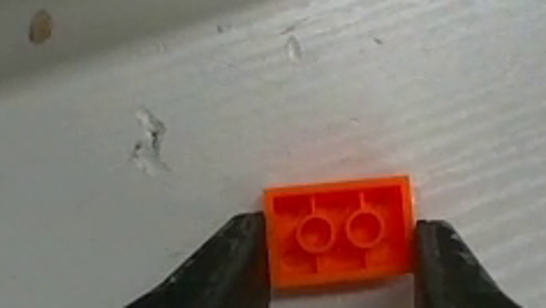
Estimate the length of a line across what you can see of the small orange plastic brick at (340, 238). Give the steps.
Real span: about 1.7 cm
Edges: (335, 181), (346, 287)
Apparent span = sqrt((346 - 335)^2 + (287 - 181)^2) = 107 px
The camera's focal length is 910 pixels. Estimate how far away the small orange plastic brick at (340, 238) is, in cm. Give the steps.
Depth = focal length * real span / apparent span = 910 * 1.7 / 107 = 14.5 cm
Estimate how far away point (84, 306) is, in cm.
15.1
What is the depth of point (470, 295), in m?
0.107
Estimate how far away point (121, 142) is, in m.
0.153
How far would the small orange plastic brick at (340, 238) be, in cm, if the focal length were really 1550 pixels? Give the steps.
Depth = focal length * real span / apparent span = 1550 * 1.7 / 107 = 24.6 cm
